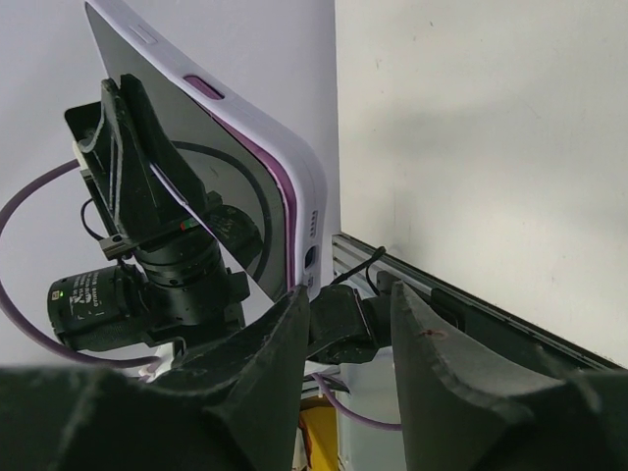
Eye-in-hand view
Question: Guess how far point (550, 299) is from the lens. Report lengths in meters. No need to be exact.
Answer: 0.31

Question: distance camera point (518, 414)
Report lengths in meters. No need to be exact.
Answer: 0.04

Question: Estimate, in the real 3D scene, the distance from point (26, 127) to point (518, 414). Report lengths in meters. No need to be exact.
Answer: 0.76

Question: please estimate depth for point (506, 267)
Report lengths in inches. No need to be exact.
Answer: 14

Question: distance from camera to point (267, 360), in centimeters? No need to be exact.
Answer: 8

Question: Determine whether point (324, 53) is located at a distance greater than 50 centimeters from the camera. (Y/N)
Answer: Y.

